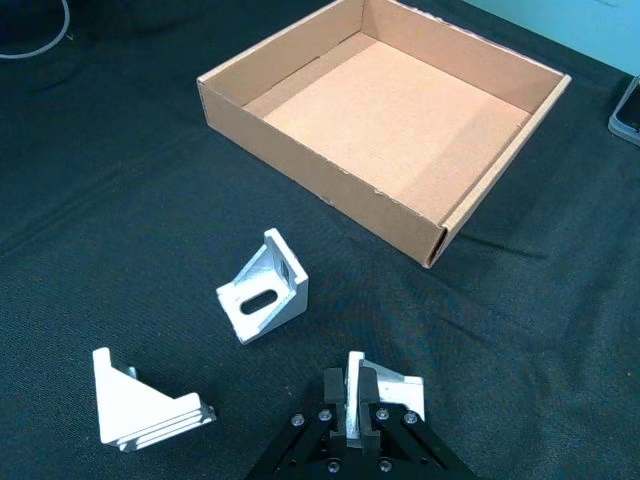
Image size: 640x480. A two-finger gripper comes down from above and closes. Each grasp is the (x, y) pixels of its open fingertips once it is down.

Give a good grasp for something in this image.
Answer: [[111, 478], [175, 375]]

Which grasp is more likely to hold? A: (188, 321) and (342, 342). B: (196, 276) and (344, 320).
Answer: B

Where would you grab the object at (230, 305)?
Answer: [[250, 254], [298, 323]]

